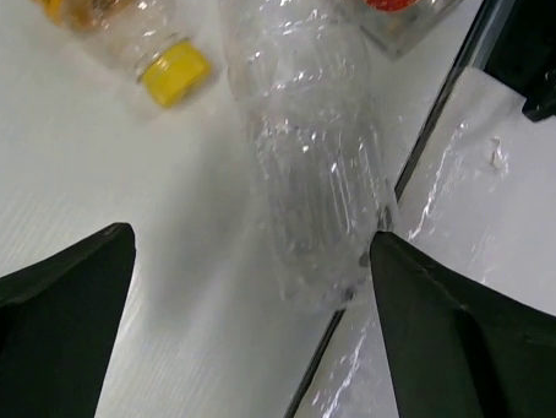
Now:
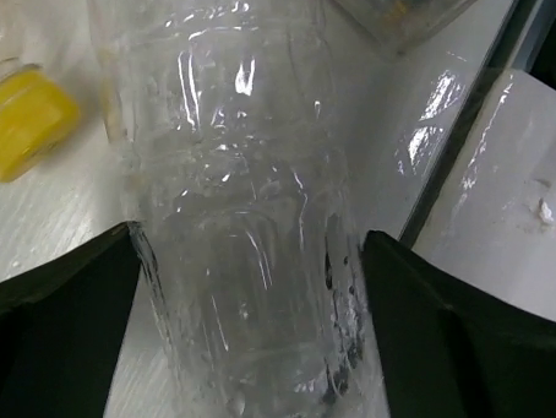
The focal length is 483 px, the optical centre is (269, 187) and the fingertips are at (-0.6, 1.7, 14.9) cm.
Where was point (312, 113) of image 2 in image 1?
[350, 71]
